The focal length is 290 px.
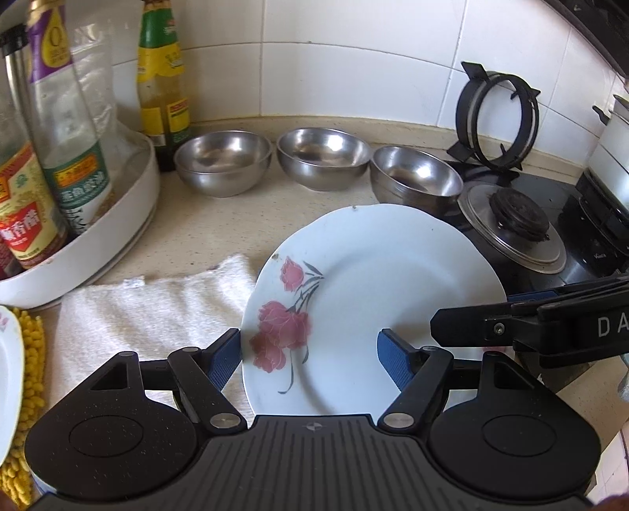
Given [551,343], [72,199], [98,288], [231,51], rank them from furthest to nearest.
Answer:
[231,51] → [98,288] → [72,199] → [551,343]

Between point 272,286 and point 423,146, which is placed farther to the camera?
point 423,146

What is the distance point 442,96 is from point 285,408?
0.532 metres

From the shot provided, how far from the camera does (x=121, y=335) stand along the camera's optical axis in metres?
0.188

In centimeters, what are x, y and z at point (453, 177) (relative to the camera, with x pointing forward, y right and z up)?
(30.9, 16.7, 10.4)

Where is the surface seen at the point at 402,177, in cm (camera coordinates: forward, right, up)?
(33.0, 10.8, 10.5)

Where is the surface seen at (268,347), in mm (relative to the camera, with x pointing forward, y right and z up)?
(139, -22, -41)

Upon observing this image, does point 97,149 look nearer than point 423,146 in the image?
Yes

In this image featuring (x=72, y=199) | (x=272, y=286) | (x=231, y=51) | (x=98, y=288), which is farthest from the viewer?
(x=231, y=51)

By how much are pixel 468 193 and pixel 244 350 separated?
1.230 feet

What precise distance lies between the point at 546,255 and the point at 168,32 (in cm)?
55.3

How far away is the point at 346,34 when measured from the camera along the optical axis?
0.328m

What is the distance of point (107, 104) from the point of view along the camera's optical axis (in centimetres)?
20.6

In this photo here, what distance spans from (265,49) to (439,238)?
1.187 feet

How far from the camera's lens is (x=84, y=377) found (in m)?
0.157

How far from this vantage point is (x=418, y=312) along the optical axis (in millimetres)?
156

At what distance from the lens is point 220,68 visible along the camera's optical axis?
337mm

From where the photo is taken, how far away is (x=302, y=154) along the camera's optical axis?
345mm

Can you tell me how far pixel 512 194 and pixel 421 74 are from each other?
245mm

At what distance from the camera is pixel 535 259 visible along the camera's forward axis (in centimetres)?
29.1

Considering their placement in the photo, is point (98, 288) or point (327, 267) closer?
point (327, 267)

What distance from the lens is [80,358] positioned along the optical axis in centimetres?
16.6

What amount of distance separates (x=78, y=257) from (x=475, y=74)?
601 mm
